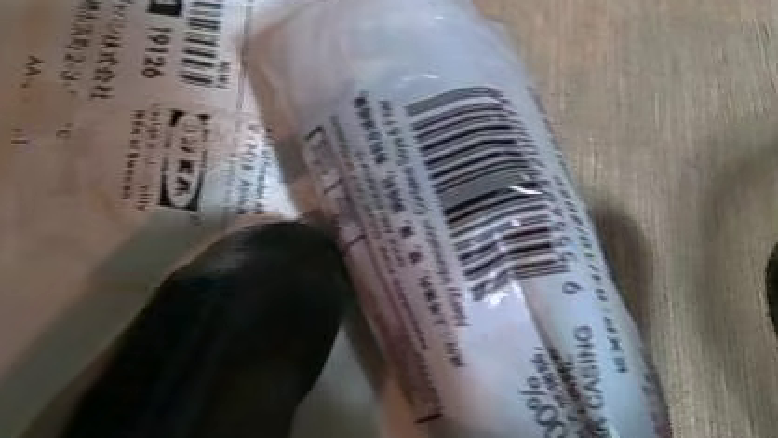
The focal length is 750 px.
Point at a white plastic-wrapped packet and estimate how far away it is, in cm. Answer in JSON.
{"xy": [494, 308], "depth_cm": 9.1}
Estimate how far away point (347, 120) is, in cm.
10.2
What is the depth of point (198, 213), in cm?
10.6
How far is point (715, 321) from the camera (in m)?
0.139
